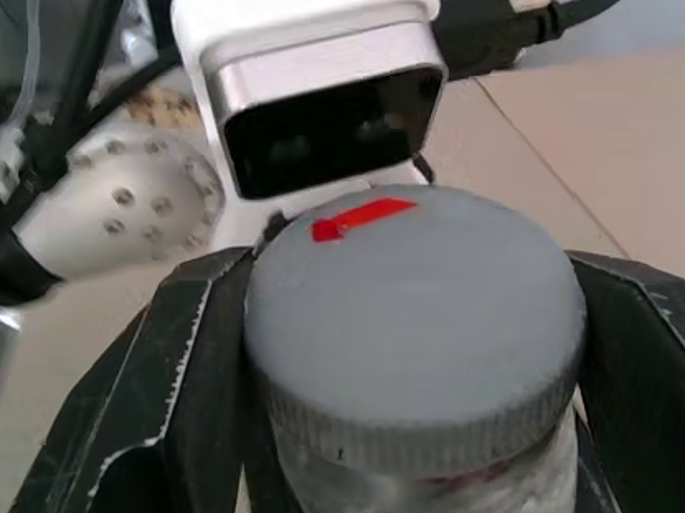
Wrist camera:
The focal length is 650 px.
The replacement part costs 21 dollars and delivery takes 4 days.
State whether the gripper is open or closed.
Closed around an object

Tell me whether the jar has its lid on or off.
The jar has its lid on.

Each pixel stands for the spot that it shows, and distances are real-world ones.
Distance, point (332, 180) to point (5, 381)?
~30.2 centimeters

Say the depth of point (30, 197).
~17.9 centimeters

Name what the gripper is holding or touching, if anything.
The gripper is holding a jar with a grey ribbed lid.

the depth at the grey ribbed lid @ (413, 315)?
~8.5 centimeters

Which is closest to the camera between point (75, 81) and point (203, 510)?
Point (203, 510)

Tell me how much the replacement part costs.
The replacement part costs 21 dollars.

